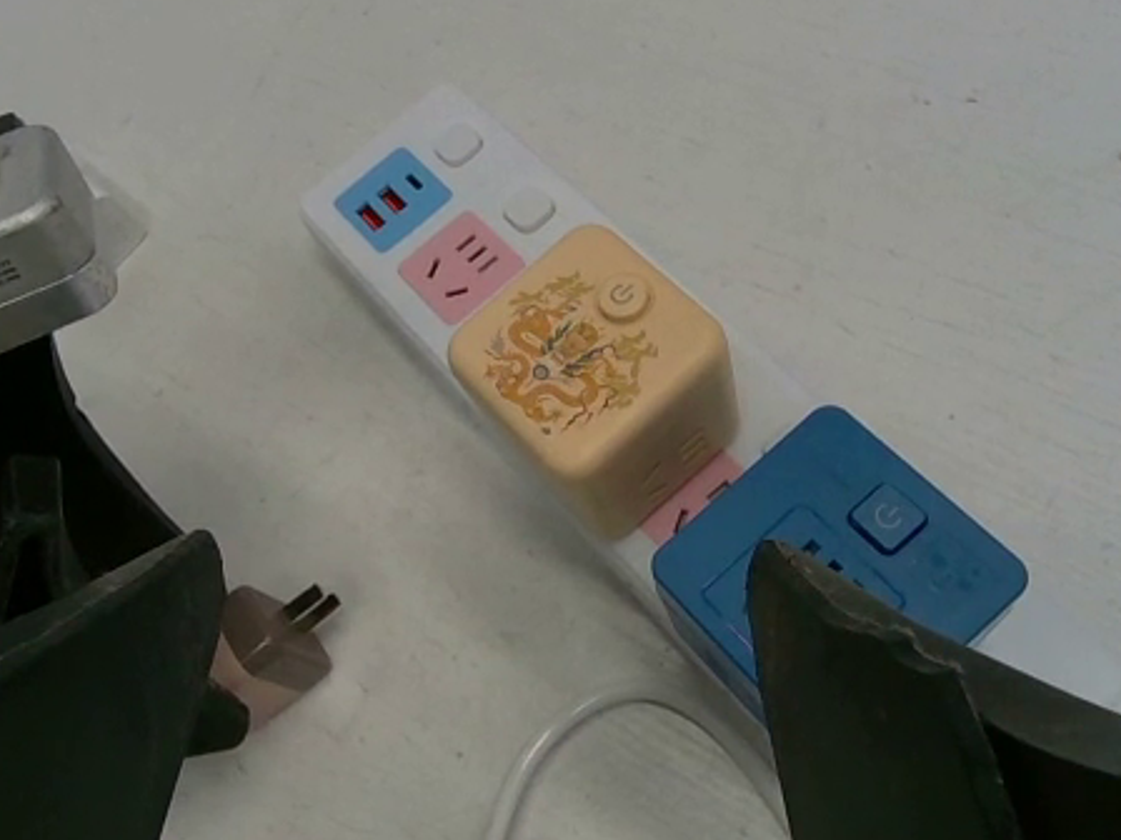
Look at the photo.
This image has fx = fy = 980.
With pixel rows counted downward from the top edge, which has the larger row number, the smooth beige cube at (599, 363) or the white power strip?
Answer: the smooth beige cube
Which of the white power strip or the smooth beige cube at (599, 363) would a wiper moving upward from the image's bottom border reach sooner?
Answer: the smooth beige cube
